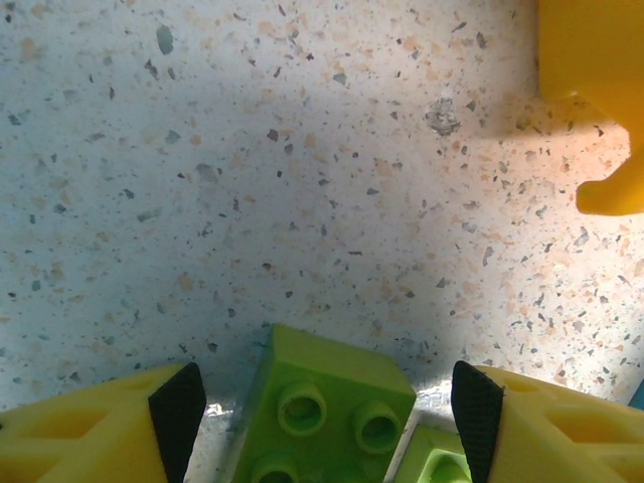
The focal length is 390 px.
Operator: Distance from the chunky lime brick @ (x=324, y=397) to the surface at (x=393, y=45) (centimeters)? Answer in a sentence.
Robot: The real-world distance between the surface at (x=393, y=45) and the chunky lime brick @ (x=324, y=397) is approximately 7.9cm.
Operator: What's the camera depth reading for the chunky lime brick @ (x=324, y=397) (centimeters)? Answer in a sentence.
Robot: By my estimate, the chunky lime brick @ (x=324, y=397) is 7.9cm from the camera.
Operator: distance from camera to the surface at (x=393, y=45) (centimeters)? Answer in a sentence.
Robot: The surface at (x=393, y=45) appears at a camera distance of 8.9cm.
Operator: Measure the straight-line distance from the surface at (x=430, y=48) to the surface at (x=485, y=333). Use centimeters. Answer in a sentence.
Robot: The distance from the surface at (x=430, y=48) to the surface at (x=485, y=333) is 7.3cm.
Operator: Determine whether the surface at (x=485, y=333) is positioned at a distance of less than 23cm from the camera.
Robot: Yes
